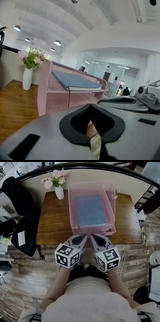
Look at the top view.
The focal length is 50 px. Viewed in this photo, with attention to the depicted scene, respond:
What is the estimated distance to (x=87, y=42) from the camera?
246.3cm

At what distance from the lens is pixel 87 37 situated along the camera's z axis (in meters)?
2.544

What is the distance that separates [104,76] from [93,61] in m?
2.705

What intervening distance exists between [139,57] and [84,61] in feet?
11.463

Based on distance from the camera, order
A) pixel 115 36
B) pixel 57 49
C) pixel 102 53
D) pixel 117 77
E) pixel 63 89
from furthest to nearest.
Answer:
pixel 57 49
pixel 102 53
pixel 117 77
pixel 115 36
pixel 63 89

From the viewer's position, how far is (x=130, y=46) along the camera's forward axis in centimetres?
94.9

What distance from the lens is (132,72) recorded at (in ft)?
7.556

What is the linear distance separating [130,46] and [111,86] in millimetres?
2565

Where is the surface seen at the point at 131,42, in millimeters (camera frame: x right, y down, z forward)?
(1427, -1073, 904)

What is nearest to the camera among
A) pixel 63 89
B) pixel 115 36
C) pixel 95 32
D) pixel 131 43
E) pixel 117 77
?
pixel 63 89

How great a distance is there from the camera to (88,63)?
12.626ft

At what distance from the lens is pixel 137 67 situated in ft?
6.093

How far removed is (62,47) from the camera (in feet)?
15.619

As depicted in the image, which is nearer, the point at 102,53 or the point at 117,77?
the point at 117,77

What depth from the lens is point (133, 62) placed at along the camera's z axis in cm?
202.2

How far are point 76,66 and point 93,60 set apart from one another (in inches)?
56.60

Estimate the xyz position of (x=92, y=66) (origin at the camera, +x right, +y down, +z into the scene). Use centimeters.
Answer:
(89.2, -99.5, 394.2)

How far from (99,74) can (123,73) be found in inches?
65.72

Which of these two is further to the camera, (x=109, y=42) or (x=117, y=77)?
(x=117, y=77)

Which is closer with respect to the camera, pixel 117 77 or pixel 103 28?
pixel 103 28

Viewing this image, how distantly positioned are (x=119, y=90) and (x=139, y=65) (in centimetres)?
196.3

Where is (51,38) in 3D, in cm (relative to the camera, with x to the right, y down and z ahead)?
(-253.4, -337.7, 371.7)

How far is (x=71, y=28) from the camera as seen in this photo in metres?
2.663
